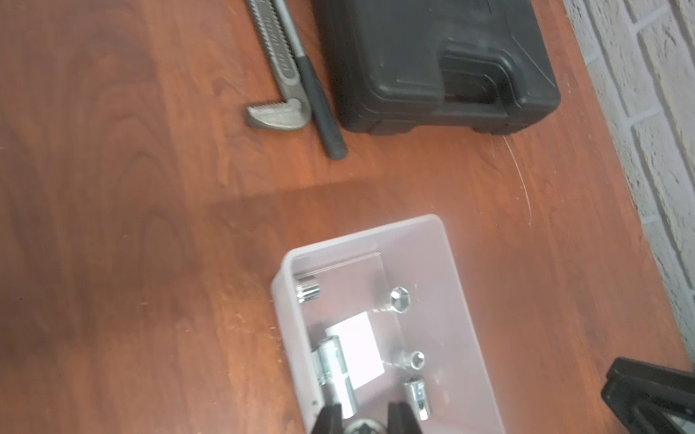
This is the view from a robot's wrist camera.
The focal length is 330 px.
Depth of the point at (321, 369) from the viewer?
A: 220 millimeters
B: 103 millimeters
A: 220 millimeters
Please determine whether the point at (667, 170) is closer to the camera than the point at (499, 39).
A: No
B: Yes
A: No
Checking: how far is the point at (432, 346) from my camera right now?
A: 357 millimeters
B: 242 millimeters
B: 242 millimeters
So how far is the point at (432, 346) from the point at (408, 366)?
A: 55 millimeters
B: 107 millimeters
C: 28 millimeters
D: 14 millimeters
C: 28 millimeters
